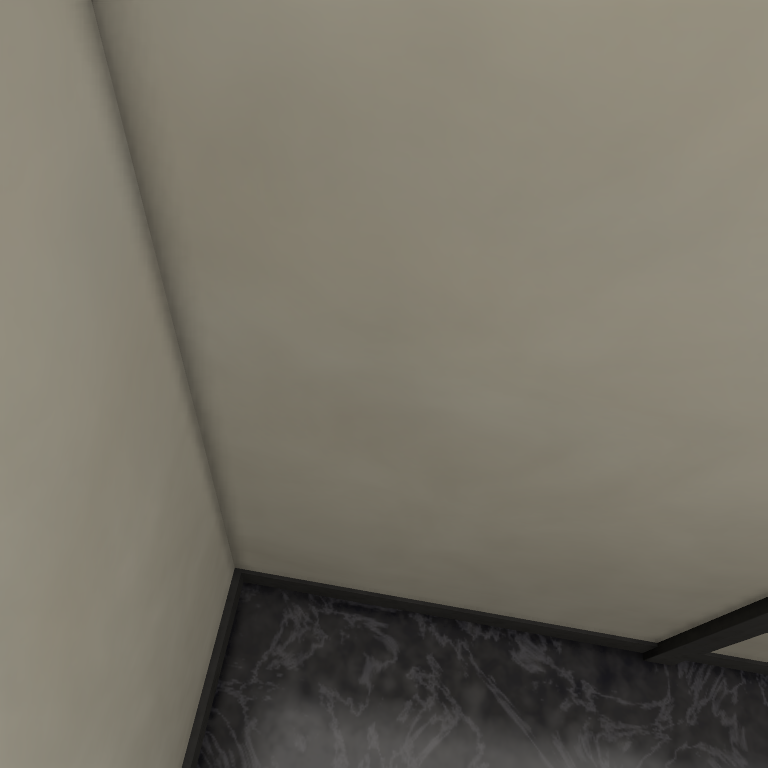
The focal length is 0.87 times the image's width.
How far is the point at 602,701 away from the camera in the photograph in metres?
1.75

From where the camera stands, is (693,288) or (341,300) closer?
(693,288)

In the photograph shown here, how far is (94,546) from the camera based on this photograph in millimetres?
709

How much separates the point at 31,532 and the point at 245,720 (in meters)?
1.28

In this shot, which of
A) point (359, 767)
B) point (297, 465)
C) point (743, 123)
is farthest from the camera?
point (359, 767)

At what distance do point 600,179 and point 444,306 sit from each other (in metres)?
0.22

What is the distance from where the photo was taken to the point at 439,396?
2.921 ft

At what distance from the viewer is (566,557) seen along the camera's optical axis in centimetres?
132.6

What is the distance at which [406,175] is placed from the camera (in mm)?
591

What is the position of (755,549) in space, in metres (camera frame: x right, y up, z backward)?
(0.643, -0.287, -1.162)

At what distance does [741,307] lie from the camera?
0.67m

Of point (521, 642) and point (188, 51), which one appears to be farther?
point (521, 642)

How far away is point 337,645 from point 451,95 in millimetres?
1534

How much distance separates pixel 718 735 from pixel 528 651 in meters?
0.52

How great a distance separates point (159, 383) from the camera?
82.6 centimetres

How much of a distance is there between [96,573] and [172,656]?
53.8 cm

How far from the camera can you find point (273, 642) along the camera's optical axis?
5.682ft

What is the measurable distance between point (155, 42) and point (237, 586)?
1436 millimetres

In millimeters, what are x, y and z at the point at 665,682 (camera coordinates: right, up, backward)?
(753, -798, -1793)

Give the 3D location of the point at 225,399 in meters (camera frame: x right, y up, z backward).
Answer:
(-0.232, -0.023, -0.982)

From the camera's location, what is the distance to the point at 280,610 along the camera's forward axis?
1.77 metres

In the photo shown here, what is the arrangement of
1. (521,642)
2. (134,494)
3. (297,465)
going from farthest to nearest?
(521,642) → (297,465) → (134,494)

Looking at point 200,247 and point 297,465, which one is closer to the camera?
point 200,247
